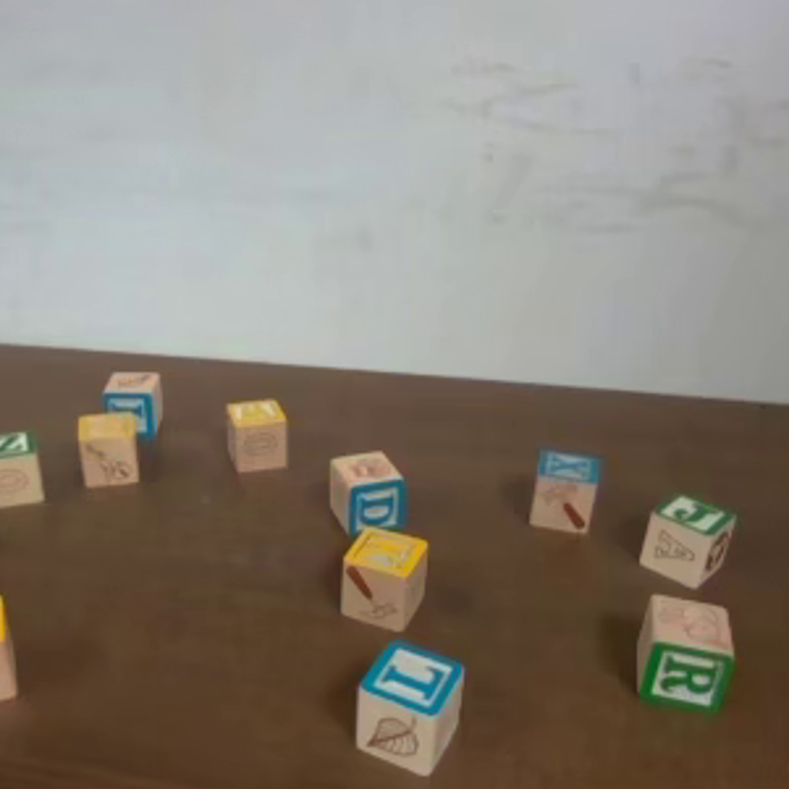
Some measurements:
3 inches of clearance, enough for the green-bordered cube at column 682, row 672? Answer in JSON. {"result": true}
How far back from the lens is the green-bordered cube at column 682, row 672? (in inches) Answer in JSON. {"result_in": 13.2}
